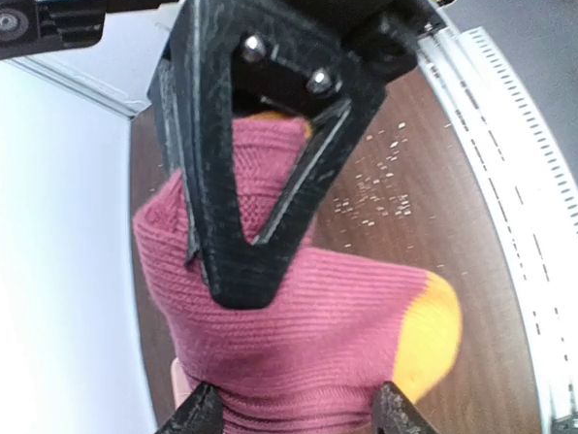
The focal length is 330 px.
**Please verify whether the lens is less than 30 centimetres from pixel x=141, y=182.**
nope

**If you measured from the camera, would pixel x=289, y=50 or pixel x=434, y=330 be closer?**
pixel x=289, y=50

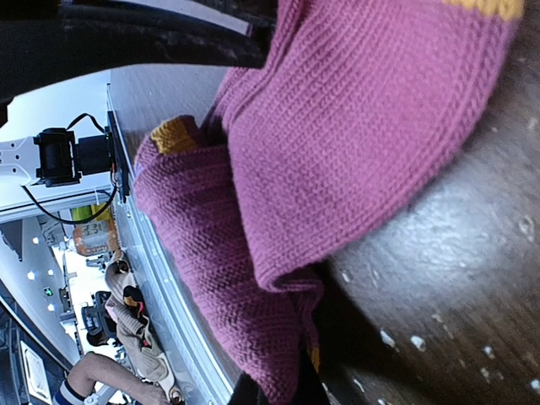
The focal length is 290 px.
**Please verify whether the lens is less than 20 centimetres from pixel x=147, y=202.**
yep

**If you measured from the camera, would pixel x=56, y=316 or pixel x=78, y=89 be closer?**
pixel x=78, y=89

